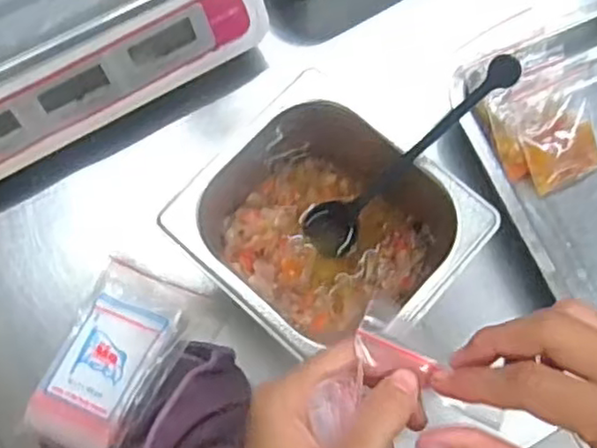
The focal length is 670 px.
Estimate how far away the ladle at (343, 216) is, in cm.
46.2
